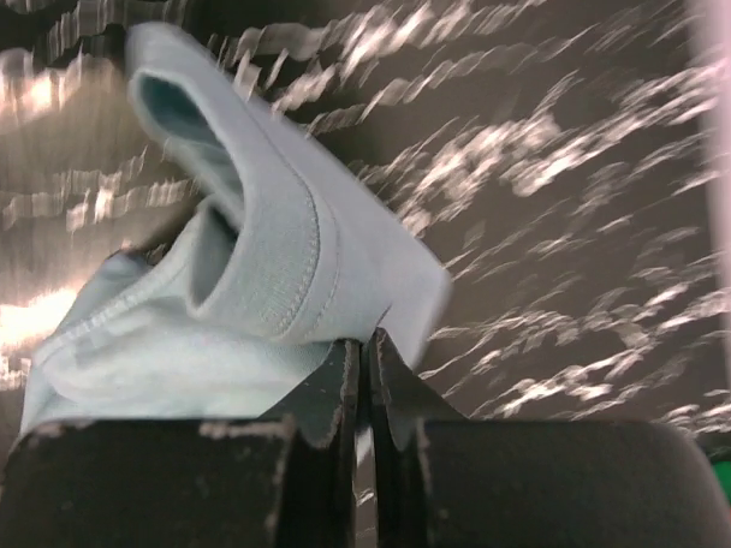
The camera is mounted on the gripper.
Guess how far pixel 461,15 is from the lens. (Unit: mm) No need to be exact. It's about 326 mm away.
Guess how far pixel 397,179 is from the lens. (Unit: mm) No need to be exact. It's about 336 mm away.
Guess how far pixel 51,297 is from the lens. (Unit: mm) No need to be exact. It's about 282 mm away.
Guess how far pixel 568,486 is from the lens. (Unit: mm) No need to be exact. It's about 31 mm away.
